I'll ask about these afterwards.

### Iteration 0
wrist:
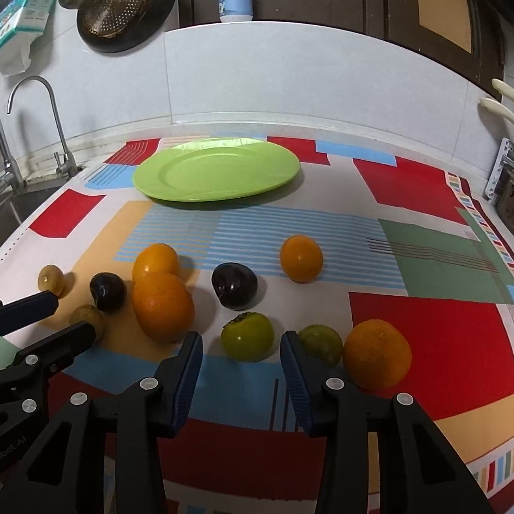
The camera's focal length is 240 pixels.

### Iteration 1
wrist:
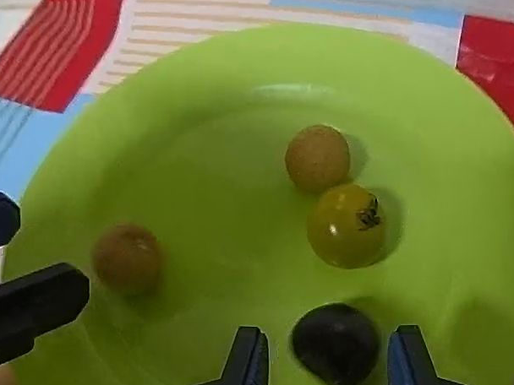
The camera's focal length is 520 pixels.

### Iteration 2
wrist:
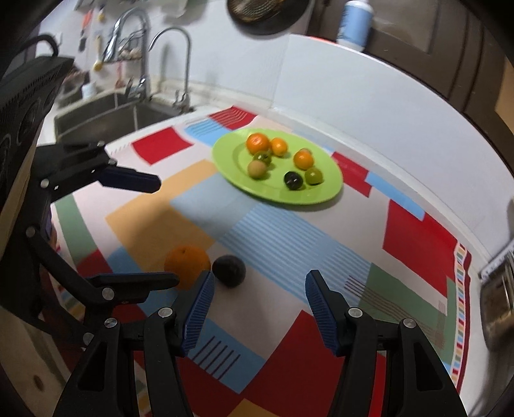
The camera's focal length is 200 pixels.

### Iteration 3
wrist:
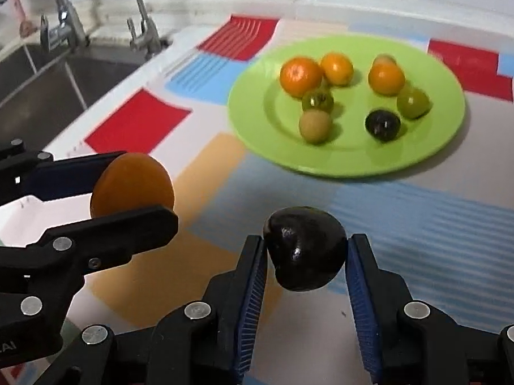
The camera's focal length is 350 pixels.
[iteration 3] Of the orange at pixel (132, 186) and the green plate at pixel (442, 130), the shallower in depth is the orange.
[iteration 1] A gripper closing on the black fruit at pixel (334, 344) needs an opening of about 28 mm.
